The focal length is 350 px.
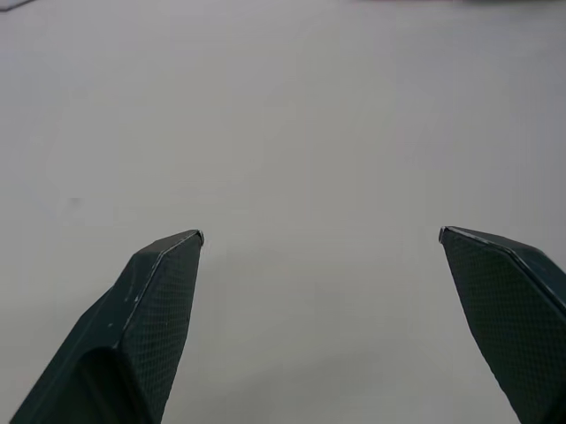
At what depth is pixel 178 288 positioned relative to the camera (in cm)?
7.9

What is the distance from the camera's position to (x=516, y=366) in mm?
69

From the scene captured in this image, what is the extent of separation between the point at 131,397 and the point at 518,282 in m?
0.07

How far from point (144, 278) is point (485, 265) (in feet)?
0.24

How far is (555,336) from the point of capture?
5.9cm

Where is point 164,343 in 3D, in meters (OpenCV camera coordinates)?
(-0.024, 0.027, 0.070)

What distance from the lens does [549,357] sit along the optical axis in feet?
0.20

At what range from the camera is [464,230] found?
90 mm

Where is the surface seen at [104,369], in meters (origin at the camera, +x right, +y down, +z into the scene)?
(-0.029, 0.026, 0.056)

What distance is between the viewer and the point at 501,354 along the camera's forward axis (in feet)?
0.24

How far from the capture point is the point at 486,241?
0.08m

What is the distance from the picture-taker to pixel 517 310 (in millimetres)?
68

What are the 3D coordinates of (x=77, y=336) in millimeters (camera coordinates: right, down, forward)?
(-34, 21, 58)

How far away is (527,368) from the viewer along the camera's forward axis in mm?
66

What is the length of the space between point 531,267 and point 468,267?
20 millimetres

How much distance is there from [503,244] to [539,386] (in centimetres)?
2.8
